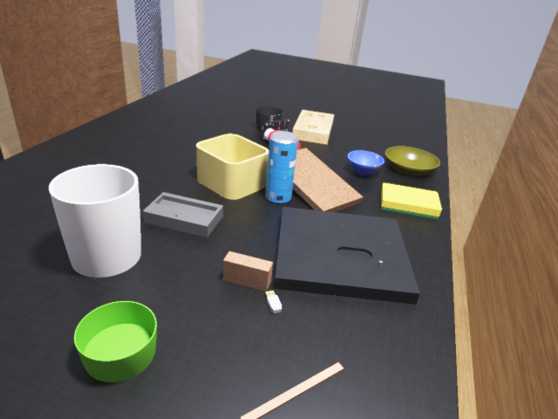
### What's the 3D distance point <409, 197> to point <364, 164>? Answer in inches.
7.1 inches

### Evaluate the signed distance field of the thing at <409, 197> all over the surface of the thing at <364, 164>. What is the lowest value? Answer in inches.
2.1 inches

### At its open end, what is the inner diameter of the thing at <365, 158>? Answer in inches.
3.1 inches

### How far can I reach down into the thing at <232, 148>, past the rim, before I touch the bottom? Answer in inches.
2.9 inches

